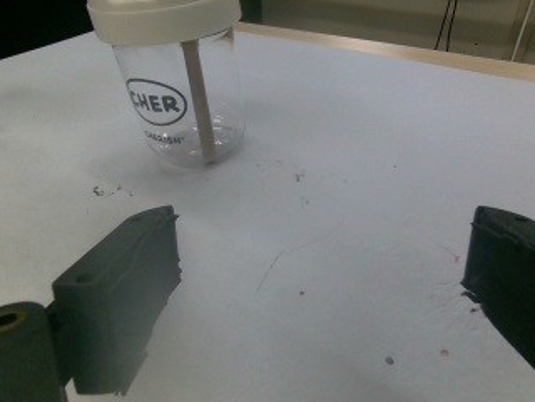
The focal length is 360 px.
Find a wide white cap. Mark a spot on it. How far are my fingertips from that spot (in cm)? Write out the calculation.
Where the fingertips would meet: at (317, 222), depth ≈ 11.2 cm
Wide white cap: at (132, 22), depth ≈ 17.6 cm
Forward = object depth - fingertip depth = 17.6 - 11.2 = 6.4 cm
Right of the fingertips ≈ -8.5 cm
Down from the fingertips ≈ -9.3 cm
Straight-line distance = √(forward² + right² + down²) = √(6.4² + (-8.5)² + (-9.3)²) = 14.1 cm
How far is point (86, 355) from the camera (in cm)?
6.6
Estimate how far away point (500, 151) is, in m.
0.24
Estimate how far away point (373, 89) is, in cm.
32.4
